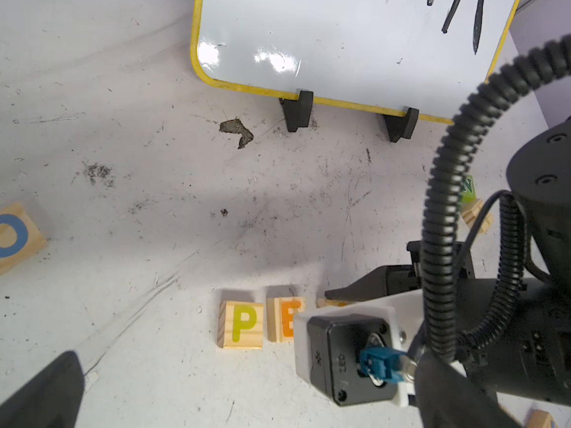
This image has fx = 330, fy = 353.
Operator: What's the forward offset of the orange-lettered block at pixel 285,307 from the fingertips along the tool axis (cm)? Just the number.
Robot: 12.5
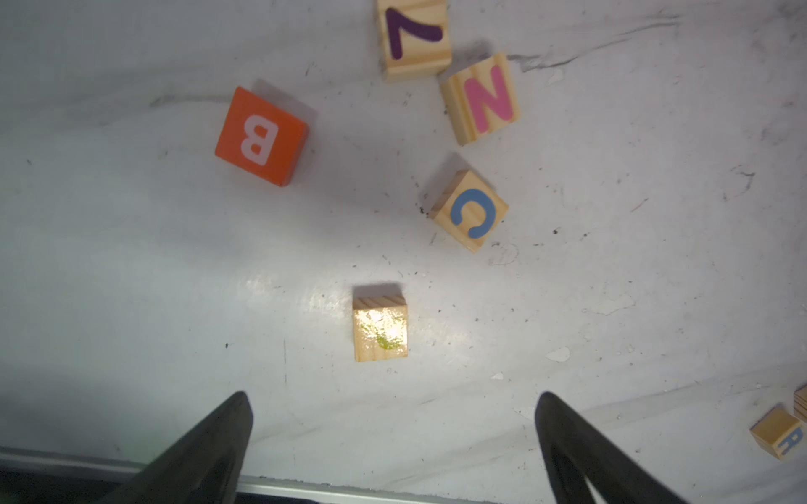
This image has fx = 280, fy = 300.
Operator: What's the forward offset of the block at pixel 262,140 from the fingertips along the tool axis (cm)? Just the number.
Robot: 6.7
